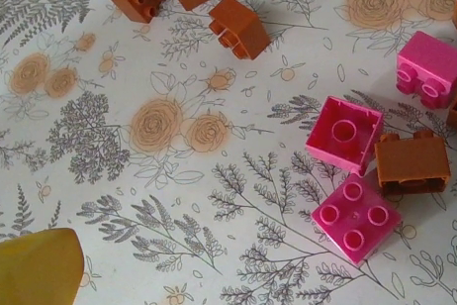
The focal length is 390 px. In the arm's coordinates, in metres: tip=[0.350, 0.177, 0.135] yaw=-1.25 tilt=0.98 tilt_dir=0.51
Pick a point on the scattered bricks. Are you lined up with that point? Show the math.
Scattered bricks: pixel (345, 134)
Spot straight below the gripper: (340, 281)
Error right in the image ≈ 0.013 m
Error up in the image ≈ 0.071 m
Image right, in the arm's axes = (cos(yaw), sin(yaw)) = (cos(-1.25), sin(-1.25)) = (0.315, -0.949)
Image up, in the arm's axes = (-sin(yaw), cos(yaw)) = (0.949, 0.315)
Move = error right × image right + error up × image up = 0.013 × (0.315, -0.949) + 0.071 × (0.949, 0.315) = (0.071, 0.010) m
Target = tip + move = (0.350, 0.177) + (0.071, 0.010) = (0.421, 0.187) m
Distance to move = √(0.071² + 0.010²) = 0.072 m
Lined up (within 0.02 m)? 0.072 ≥ 0.02, so no
